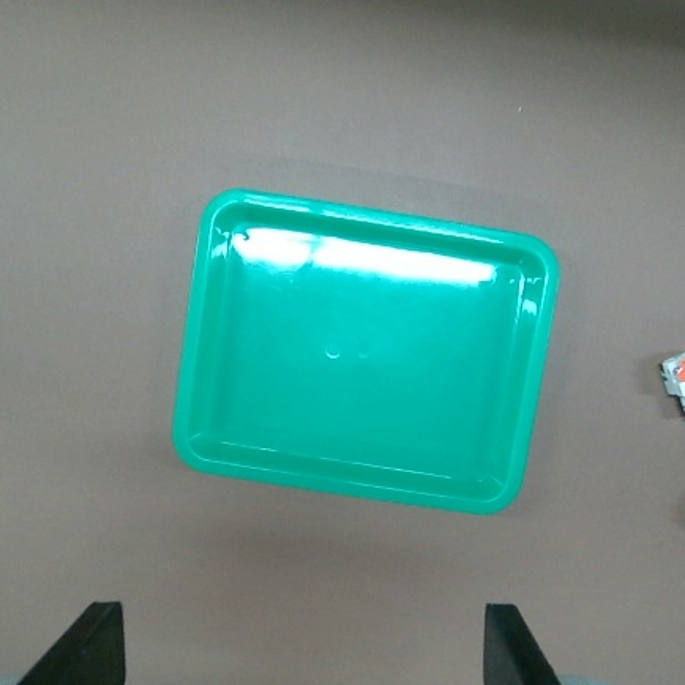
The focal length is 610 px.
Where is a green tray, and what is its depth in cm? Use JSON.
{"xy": [362, 349], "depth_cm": 58.8}
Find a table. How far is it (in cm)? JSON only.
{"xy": [306, 663], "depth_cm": 62.0}
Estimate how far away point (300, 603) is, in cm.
61.4
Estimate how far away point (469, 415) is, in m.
0.594
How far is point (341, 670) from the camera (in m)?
0.621
